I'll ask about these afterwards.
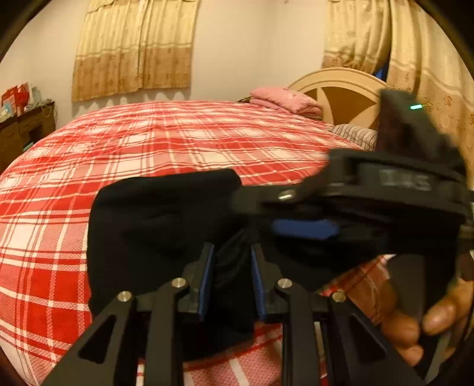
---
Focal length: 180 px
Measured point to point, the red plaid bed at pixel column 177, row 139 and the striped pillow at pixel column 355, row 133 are 972 mm apart.
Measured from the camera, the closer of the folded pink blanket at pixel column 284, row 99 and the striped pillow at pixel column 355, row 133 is the striped pillow.
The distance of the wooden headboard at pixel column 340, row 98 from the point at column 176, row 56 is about 1816 mm.
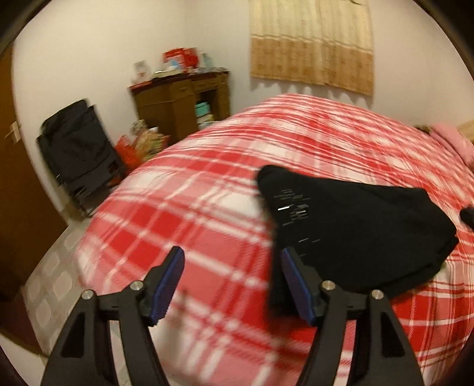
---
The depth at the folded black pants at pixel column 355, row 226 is 142 mm.
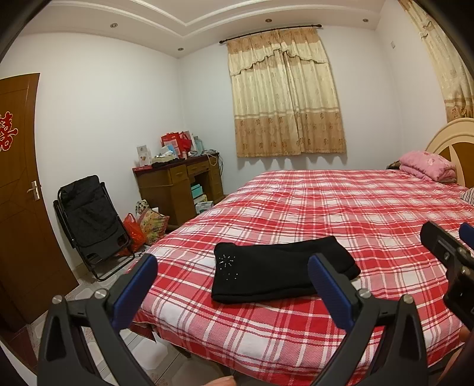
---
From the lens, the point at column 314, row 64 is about 1705 mm away.
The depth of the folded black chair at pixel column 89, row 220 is 1274 mm.
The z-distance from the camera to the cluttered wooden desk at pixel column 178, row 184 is 1905 mm.
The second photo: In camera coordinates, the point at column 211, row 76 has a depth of 1715 mm.
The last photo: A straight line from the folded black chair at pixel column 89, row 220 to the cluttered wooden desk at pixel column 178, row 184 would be 1015 mm long.
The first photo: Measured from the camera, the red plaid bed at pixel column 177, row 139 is 407 mm away.
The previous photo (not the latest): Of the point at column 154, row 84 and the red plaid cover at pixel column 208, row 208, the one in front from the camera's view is the red plaid cover at pixel column 208, row 208.
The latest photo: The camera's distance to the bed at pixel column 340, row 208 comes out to 637 mm.
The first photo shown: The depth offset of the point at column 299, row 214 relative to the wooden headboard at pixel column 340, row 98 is -1014 mm.
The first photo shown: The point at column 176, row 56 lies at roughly 1544 mm from the camera.
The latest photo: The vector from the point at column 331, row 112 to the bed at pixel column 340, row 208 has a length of 1913 mm.
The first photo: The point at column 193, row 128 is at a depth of 505 mm.
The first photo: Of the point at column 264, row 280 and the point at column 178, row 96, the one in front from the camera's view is the point at column 264, row 280.
